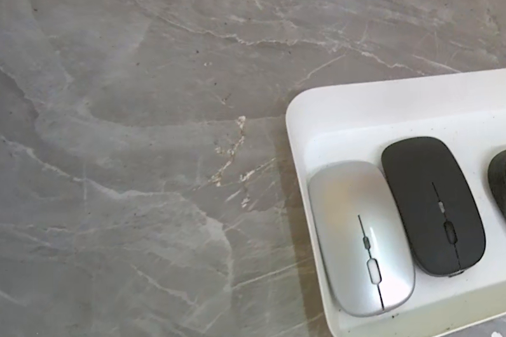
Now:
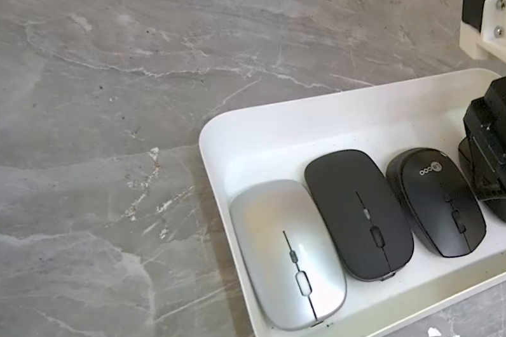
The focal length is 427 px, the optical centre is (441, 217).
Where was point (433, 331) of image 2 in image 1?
[496, 336]
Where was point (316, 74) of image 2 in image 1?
[400, 54]
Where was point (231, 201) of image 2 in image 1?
[310, 177]
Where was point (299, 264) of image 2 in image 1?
[371, 251]
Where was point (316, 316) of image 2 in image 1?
[383, 305]
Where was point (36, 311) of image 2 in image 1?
[128, 265]
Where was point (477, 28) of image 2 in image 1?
moved
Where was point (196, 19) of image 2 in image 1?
out of view
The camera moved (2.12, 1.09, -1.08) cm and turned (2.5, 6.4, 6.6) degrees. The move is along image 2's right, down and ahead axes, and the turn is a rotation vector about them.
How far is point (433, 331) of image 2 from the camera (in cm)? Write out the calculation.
Match in image 1: (496, 336)
Lens distortion: small, but non-square pixels can throw off triangulation
Depth ≈ 31.1 cm
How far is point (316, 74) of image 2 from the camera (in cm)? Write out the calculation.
Match in image 1: (400, 54)
Lens distortion: small, but non-square pixels can throw off triangulation
Depth ≈ 41.2 cm
